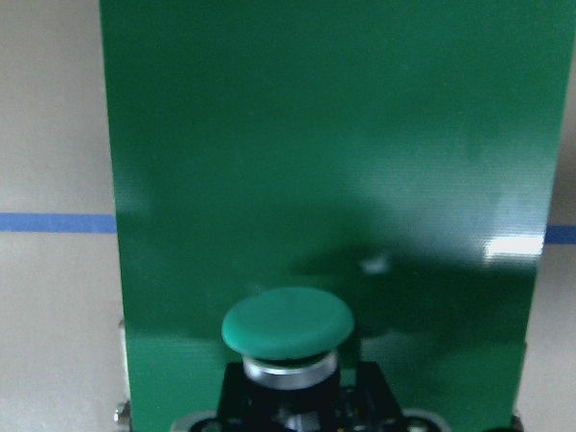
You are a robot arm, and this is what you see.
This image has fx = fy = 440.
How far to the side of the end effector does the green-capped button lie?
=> 0.9 centimeters to the left
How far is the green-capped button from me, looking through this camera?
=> 14.4 centimeters
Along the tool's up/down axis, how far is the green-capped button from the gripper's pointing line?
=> 2.7 centimeters up
